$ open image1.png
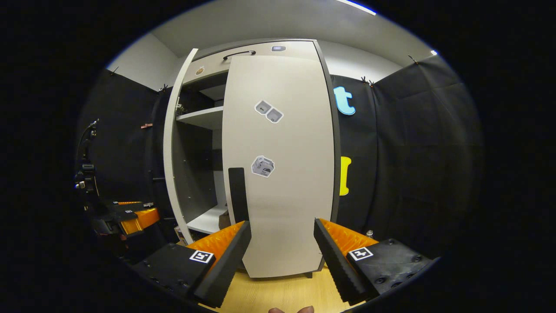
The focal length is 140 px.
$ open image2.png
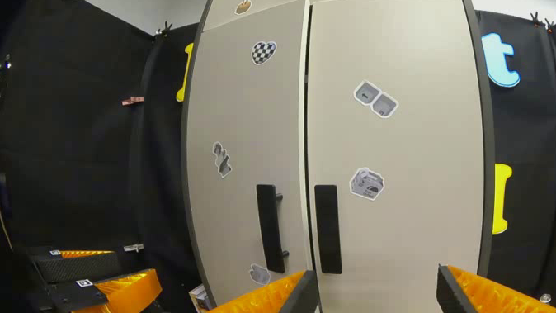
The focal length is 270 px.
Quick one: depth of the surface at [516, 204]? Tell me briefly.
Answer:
Estimated at 0.638 metres.
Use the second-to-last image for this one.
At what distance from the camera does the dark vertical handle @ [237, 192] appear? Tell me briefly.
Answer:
Its depth is about 0.283 metres.
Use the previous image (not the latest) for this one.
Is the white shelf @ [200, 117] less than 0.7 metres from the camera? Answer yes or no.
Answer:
yes
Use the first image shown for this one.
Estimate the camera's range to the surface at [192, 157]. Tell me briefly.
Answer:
Its depth is about 0.487 metres.
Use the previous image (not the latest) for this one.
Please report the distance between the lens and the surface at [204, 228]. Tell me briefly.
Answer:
It's roughly 0.394 metres from the lens.
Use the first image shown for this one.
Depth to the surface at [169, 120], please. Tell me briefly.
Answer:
0.319 metres.
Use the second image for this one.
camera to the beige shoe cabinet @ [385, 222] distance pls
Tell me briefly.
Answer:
The depth is 0.311 metres.
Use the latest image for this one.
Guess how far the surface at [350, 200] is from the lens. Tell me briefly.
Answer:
Roughly 0.328 metres from the viewpoint.
